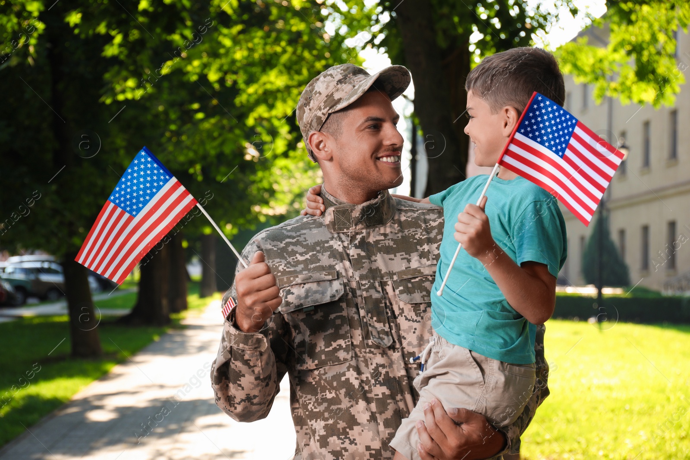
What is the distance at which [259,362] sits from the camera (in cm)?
252

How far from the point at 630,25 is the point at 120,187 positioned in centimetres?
879

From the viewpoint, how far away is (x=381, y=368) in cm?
260

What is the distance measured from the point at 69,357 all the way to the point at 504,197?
1444 cm

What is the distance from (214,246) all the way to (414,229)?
121 feet

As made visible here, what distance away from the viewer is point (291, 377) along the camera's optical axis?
2.74m

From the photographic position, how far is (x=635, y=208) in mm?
33906

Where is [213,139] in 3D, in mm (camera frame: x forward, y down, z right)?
(12781, -1642, -2388)

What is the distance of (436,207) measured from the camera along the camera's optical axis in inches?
118

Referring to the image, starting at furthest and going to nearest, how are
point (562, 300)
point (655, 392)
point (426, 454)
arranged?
point (562, 300)
point (655, 392)
point (426, 454)

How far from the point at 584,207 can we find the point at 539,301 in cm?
52

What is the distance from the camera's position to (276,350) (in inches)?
108

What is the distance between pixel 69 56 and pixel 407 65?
9.09 m

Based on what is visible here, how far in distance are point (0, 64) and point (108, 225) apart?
11.0m

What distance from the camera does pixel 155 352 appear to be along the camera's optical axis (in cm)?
1659

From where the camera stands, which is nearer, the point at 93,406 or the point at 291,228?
the point at 291,228

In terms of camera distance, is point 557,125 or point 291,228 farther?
point 291,228

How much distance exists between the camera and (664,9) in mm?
9391

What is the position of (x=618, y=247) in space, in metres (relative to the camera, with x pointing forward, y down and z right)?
(34.97, 0.88, 13.57)

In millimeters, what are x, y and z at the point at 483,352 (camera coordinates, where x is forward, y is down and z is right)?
(2291, 397, 451)

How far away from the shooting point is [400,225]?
2.92 metres

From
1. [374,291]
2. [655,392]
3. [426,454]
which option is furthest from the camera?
[655,392]

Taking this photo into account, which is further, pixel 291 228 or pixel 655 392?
pixel 655 392
